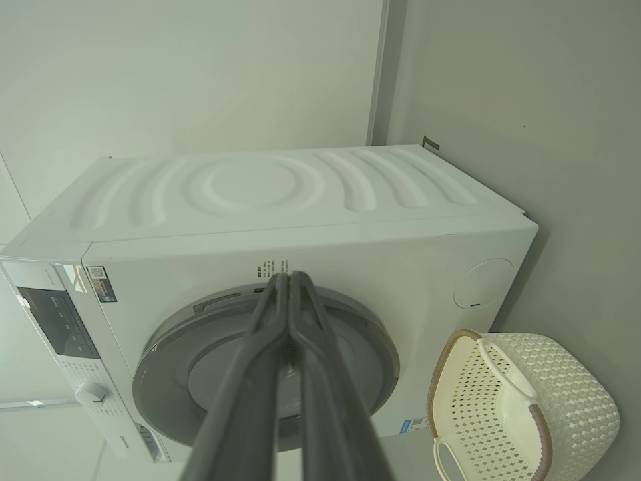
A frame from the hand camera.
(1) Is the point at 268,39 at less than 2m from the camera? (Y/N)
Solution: Y
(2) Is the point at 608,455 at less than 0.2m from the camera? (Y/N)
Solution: N
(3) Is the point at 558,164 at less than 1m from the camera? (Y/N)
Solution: Y
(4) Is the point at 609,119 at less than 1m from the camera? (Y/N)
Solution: Y
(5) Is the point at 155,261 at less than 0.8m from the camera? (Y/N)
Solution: Y
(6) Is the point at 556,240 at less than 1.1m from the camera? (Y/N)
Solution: Y
